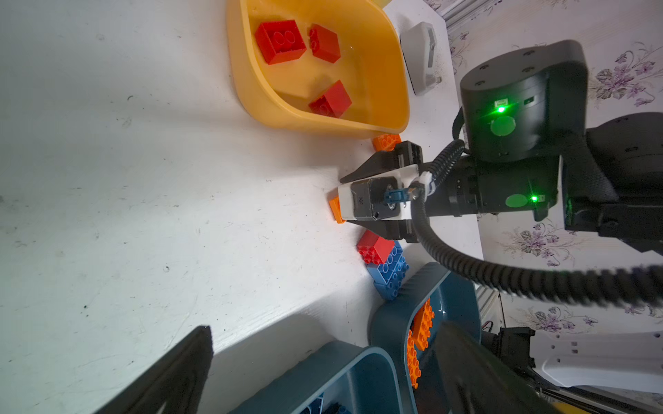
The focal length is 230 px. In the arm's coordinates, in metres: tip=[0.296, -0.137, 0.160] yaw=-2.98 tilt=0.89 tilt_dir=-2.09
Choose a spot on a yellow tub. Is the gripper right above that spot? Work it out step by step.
Yellow tub: at (266, 89)
Going straight down, the gripper lands at: (221, 290)
Gap right in the picture ~ 0.005 m
Gap up in the picture ~ 0.153 m
Picture right, in the arm's axes = (cos(yaw), sin(yaw)) = (cos(-2.98), sin(-2.98)) = (-0.987, -0.161)
Picture up, in the arm's axes = (-sin(yaw), cos(yaw)) = (0.161, -0.987)
Move = gap right * picture right + gap up * picture up = 0.005 * (-0.987, -0.161) + 0.153 * (0.161, -0.987) = (0.020, -0.152) m
Goal = tip + move = (0.296, -0.137) + (0.020, -0.152) = (0.316, -0.289) m
Length of the move = sqrt(0.020**2 + (-0.152)**2) = 0.153 m
Lined up (within 0.02 m)? 0.153 >= 0.02, so no
